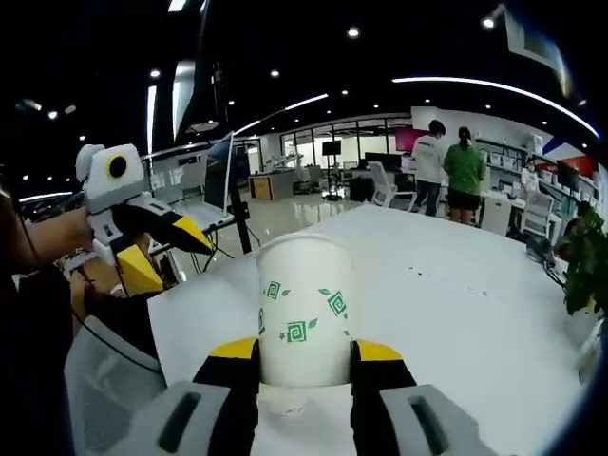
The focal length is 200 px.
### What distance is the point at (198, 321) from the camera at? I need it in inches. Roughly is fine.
About 15 in.

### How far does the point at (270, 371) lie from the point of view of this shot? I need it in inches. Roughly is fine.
3 in.

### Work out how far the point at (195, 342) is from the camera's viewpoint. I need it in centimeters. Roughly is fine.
The depth is 32 cm.

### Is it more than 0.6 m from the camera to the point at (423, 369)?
no

